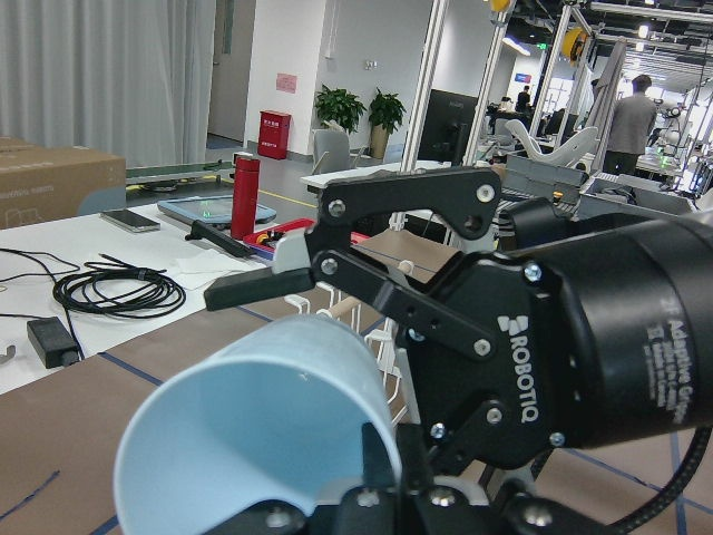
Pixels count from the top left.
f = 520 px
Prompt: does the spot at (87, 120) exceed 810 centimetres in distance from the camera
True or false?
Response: False.

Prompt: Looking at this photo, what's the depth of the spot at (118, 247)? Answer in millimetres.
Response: About 1211 millimetres.

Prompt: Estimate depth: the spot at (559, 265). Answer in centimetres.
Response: About 17.0 centimetres.

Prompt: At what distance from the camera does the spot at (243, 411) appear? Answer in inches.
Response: About 7.4 inches.

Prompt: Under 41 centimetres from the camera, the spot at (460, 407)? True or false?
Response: True.

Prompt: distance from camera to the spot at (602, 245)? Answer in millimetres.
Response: About 174 millimetres.

